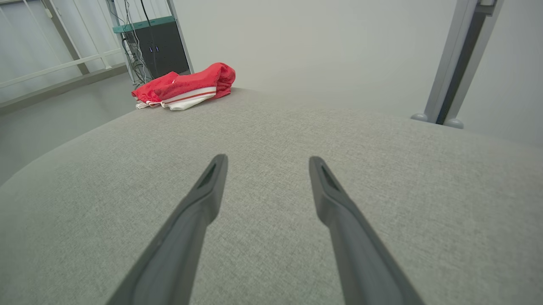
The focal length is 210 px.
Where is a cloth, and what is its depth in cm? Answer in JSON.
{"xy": [176, 91], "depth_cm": 39.2}
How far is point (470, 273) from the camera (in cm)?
12.4
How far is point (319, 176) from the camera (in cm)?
9.0
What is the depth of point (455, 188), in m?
0.181
